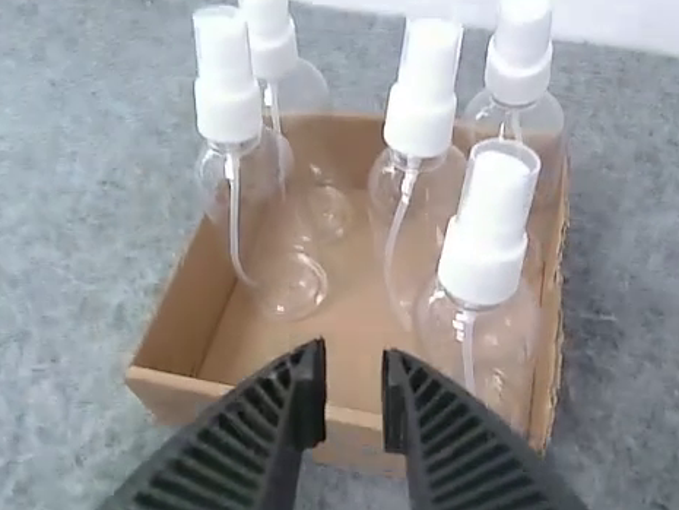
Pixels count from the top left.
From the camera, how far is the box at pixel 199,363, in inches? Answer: About 12.1 inches
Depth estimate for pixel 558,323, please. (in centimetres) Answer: About 23.8 centimetres
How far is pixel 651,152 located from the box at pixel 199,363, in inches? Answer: About 10.3 inches
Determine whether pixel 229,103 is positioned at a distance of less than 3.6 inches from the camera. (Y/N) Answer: N
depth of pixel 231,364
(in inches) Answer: About 12.2 inches
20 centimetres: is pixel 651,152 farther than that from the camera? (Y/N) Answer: Y
